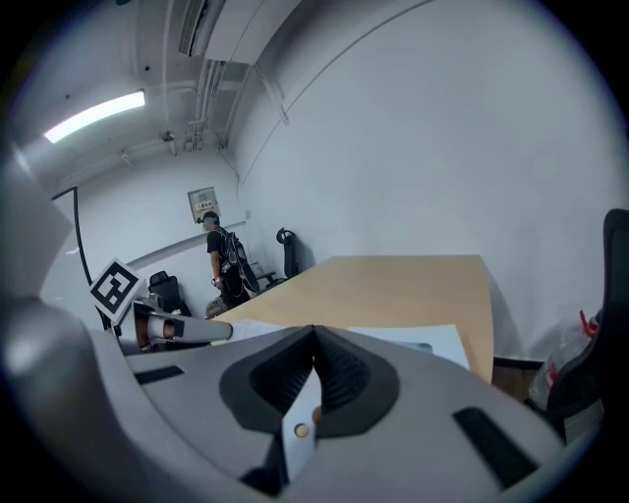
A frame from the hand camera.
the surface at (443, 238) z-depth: 0.6 meters.
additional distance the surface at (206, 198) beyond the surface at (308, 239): 0.7 meters.
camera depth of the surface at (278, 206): 1.7 meters.
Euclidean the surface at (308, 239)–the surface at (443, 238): 1.1 meters.
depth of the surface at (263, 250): 2.5 meters.
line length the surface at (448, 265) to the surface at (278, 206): 1.7 meters.
